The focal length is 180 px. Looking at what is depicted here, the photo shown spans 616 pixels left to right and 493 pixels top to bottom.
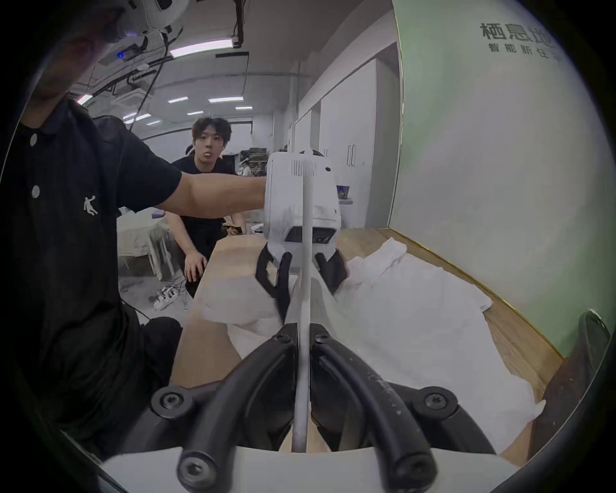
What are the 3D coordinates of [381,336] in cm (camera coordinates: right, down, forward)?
(11.4, 14.0, 24.6)

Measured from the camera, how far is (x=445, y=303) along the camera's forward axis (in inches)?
11.15

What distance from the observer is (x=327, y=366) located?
0.069 m

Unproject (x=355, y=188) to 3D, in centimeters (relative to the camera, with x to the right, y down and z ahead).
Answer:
(57.0, -69.8, 207.7)

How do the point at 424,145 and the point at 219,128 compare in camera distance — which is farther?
the point at 219,128

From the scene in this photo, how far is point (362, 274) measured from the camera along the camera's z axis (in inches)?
15.87

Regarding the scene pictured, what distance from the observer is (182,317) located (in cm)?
109.0

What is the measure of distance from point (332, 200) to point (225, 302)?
272mm

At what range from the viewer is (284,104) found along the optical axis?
4997 mm

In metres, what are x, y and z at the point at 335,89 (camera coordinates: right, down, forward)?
(0.434, -2.481, 2.154)

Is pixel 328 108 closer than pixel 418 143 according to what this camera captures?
No

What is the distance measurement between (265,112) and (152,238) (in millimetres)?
6053

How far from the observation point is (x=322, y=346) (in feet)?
0.260

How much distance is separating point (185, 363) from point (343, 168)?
8.313 ft

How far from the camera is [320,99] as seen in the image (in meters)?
2.806

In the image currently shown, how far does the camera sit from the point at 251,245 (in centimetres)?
55.4

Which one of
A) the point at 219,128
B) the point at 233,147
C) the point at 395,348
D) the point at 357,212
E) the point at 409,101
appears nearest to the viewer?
the point at 395,348

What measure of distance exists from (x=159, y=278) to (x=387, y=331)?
1.956 m

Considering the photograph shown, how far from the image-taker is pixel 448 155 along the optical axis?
42.3cm

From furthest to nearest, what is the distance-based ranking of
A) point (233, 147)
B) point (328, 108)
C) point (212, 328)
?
point (233, 147) → point (328, 108) → point (212, 328)

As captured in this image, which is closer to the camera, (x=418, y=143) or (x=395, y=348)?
(x=395, y=348)

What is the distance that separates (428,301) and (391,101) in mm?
2054

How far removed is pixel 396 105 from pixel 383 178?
855 mm
